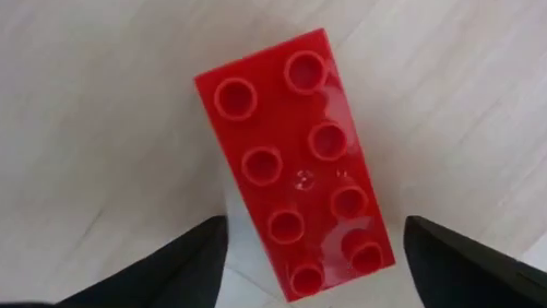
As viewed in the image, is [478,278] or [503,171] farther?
[503,171]

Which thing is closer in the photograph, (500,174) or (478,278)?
(478,278)

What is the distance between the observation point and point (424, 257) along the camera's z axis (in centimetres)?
8.8

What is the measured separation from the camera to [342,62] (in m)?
0.078

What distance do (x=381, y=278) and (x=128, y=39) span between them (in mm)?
85

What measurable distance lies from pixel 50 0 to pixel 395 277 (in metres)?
0.102

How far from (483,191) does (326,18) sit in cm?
6.1

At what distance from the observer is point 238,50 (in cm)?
7.4

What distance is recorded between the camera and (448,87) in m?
0.082

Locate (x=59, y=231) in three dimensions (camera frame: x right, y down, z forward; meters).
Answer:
(-0.049, 0.018, 0.080)

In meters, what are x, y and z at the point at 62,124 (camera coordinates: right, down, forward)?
(-0.044, -0.006, 0.073)

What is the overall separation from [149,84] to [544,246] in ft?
0.377

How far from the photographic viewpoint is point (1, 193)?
76 mm

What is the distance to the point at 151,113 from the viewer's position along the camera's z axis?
0.075 m

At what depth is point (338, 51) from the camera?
7.7 centimetres

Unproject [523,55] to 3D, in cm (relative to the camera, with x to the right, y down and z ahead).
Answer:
(5.8, -2.3, 8.2)

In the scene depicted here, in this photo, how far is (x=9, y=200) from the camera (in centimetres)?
7.6

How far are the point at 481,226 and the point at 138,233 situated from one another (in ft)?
0.294

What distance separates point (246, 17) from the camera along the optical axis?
7.2 centimetres

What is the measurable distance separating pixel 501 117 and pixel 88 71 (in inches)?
3.71
